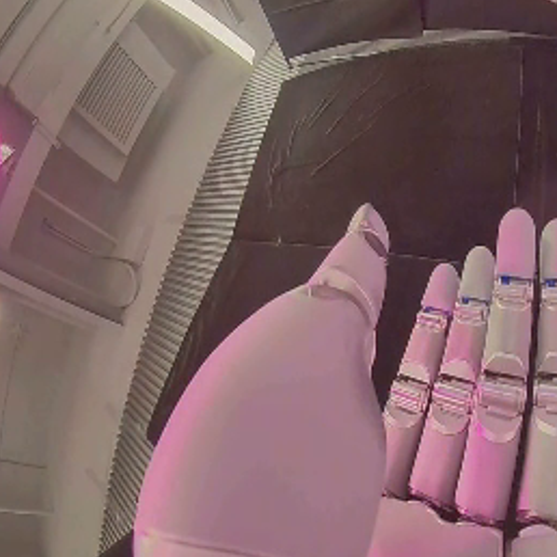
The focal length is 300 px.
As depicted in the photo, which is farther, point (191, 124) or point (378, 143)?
point (191, 124)

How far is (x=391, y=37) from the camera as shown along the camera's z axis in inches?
43.19

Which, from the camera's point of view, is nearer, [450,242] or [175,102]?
[450,242]

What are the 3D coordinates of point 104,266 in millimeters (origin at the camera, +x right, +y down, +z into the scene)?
(-1051, -82, 1649)

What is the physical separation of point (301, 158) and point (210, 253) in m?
0.496

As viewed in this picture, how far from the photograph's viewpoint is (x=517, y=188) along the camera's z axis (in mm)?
595

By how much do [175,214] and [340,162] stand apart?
96.8 cm

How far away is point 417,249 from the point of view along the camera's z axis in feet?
2.351

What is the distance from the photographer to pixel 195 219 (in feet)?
4.792

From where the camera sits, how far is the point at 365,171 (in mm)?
908

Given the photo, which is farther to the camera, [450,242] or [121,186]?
[121,186]

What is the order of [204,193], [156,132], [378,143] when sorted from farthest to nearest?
[156,132] → [204,193] → [378,143]

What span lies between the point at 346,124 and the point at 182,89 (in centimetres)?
151.2

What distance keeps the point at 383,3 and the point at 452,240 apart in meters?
0.905

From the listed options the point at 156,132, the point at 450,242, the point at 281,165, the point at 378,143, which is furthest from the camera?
the point at 156,132

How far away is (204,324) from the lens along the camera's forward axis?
1.124 meters

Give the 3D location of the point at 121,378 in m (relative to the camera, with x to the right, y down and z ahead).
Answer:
(-0.821, 0.379, 1.387)

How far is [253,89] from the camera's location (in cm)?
161.7

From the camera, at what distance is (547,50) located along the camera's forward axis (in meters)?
0.662

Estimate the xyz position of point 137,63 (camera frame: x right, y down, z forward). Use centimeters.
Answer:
(-97.3, -113.4, 171.1)

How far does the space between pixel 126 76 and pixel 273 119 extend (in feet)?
3.688

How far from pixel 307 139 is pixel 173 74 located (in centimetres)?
140.2

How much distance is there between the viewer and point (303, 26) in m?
1.198
